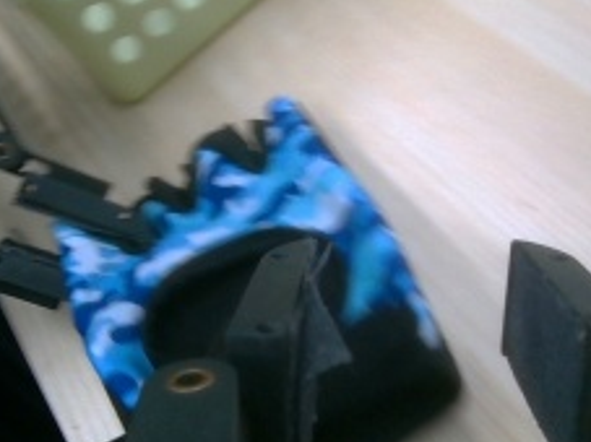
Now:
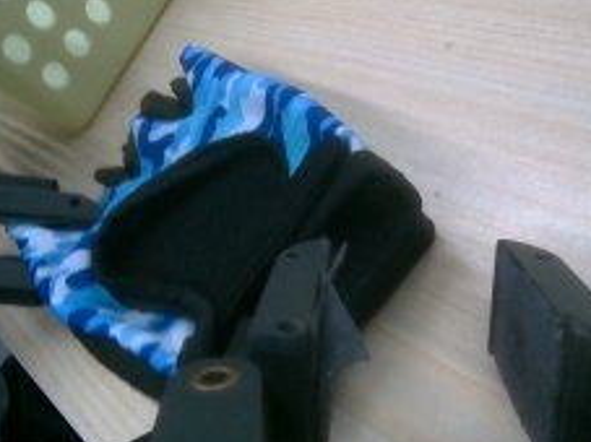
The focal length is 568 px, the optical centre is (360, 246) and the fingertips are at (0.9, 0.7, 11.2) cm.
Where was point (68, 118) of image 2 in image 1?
[123, 89]
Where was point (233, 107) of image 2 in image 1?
[309, 194]
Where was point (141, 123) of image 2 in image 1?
[211, 159]
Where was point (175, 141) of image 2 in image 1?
[241, 196]
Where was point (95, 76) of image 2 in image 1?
[163, 57]
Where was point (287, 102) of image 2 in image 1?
[362, 224]
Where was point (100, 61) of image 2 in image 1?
[173, 43]
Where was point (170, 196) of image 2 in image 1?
[224, 271]
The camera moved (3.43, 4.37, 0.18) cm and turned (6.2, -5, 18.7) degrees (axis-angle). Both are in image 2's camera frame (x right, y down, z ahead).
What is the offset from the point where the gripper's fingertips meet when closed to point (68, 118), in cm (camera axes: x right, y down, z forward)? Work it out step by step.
Match in image 1: (123, 89)
Lens distortion: small
Without the rotation = (123, 89) rotated by (-6.2, 5, -18.7) degrees = (156, 228)
Shift in y = 228 − 118 = 110 px
Pixels from centre = 228 − 246 = -18 px
Depth = (focal length × move down − pixels from centre × move ahead) ÷ shift = (568 × 4.37 − (-18) × 0.18) ÷ 110 = (2482.16 − (-3.24)) ÷ 110 = 2485.4 ÷ 110 = 22.6 cm
Right of the camera = (x − centre x) × depth ÷ focal length = (68 − 360) × 22.6 ÷ 568 = -11.6 cm
Down from the camera = (y − centre y) × depth ÷ focal length = (118 − 246) × 22.6 ÷ 568 = -5.1 cm
Offset = (right, down, depth) − fingertips = (-11.6, -5.1, 22.6) − (0.9, 0.7, 11.2) = (-12.5, -5.8, 11.4) cm
Between the fingers? no
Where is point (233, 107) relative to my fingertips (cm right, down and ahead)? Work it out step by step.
Match in image 1: (309, 194)
Lens distortion: small
Without the rotation = (309, 194) rotated by (-6.2, 5, -18.7) degrees = (354, 266)
Shift in y = 266 − 107 = 159 px
Pixels from centre = 266 − 246 = 20 px
Depth = (focal length × move down − pixels from centre × move ahead) ÷ shift = (568 × 4.37 − 20 × 0.18) ÷ 159 = (2482.16 − 3.6) ÷ 159 = 2478.56 ÷ 159 = 15.6 cm
Right of the camera = (x − centre x) × depth ÷ focal length = (233 − 360) × 15.6 ÷ 568 = -3.5 cm
Down from the camera = (y − centre y) × depth ÷ focal length = (107 − 246) × 15.6 ÷ 568 = -3.8 cm
Offset = (right, down, depth) − fingertips = (-3.5, -3.8, 15.6) − (0.9, 0.7, 11.2) = (-4.4, -4.5, 4.4) cm
Between the fingers? no
